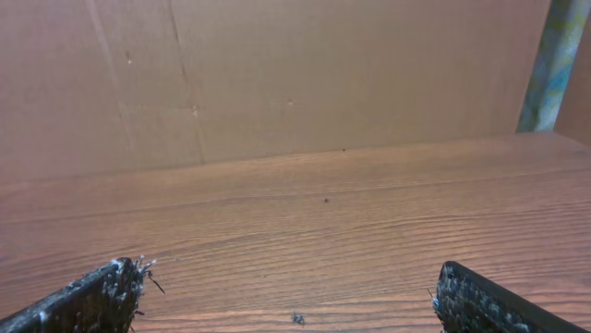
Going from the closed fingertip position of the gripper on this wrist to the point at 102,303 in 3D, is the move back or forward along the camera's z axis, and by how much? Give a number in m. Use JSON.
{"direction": "back", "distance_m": 0.022}

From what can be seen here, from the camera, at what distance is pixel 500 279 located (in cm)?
30.0

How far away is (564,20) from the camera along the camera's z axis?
52.8cm

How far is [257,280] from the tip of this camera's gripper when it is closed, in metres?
0.258

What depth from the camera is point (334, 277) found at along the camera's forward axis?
326mm

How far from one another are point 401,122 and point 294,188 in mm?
271

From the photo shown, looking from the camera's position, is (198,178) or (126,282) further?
(198,178)

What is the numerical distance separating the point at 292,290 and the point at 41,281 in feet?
1.027

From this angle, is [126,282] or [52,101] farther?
[52,101]

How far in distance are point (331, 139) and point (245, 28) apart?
0.266 m

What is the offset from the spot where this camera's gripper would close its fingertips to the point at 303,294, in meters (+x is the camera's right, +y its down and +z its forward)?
(0.011, 0.099, 0.215)

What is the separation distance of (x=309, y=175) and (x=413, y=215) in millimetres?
196

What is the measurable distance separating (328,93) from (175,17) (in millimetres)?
305

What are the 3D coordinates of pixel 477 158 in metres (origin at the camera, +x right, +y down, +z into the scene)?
(0.334, -0.012, 0.536)

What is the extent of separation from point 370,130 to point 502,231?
1.015 ft

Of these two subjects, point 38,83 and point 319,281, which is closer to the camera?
point 319,281

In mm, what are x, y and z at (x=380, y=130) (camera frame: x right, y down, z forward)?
(181, -70, 614)

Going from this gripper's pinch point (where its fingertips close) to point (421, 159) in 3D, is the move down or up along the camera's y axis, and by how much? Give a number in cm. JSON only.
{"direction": "up", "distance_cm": 4.5}

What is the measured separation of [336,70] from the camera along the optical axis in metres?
0.562

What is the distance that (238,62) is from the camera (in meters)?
0.555

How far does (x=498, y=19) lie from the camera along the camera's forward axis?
0.526 metres

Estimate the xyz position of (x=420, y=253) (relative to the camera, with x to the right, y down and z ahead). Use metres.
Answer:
(0.147, 0.102, 0.342)

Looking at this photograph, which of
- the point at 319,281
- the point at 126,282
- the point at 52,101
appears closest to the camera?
the point at 126,282

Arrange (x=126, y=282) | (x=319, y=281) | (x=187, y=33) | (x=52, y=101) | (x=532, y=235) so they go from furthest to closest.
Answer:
1. (x=52, y=101)
2. (x=187, y=33)
3. (x=532, y=235)
4. (x=319, y=281)
5. (x=126, y=282)

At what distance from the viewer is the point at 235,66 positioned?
1.829ft

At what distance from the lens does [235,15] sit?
1.710ft

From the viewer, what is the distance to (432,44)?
544 mm
